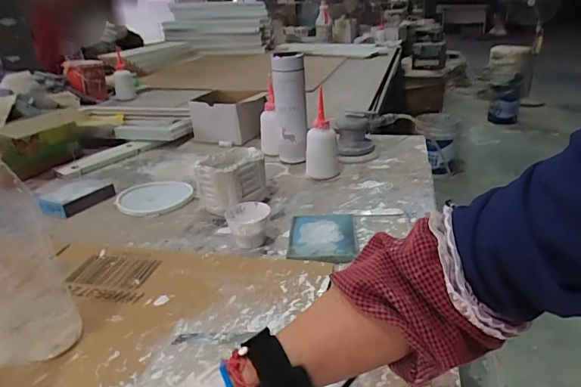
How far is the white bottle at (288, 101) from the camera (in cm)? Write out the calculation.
Edge pixels: (286, 52), (294, 163)
Real size ≈ 22.8 cm
Size in pixels = sqrt((294 - 286)^2 + (163 - 52)^2) = 111 px
Focal length ≈ 430 px
Depth = focal length * real size / size in pixels = 430 * 22.8 / 111 = 88.3 cm
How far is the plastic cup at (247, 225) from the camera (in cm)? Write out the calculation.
Edge pixels: (249, 201), (249, 249)
Real size ≈ 6.9 cm
Size in pixels = 249 - 201 = 48 px
Depth = focal length * real size / size in pixels = 430 * 6.9 / 48 = 61.8 cm
